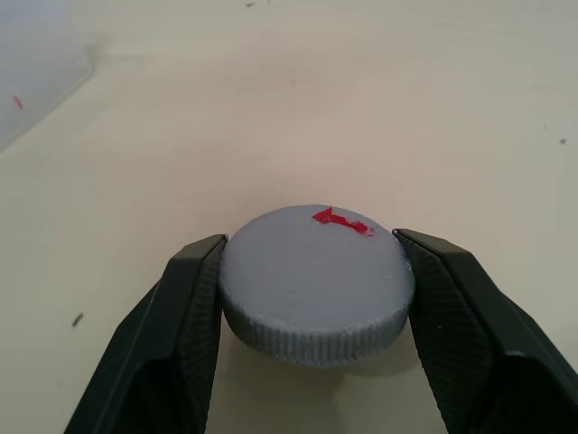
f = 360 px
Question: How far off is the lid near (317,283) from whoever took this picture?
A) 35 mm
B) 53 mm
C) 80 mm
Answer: C

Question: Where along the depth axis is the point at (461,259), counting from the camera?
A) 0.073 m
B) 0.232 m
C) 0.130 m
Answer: A

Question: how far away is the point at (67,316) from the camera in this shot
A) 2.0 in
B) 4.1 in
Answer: B

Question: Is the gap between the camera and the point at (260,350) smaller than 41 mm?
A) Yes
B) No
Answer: B

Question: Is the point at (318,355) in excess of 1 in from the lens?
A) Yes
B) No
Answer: A

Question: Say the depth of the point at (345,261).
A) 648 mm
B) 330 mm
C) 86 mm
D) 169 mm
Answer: C

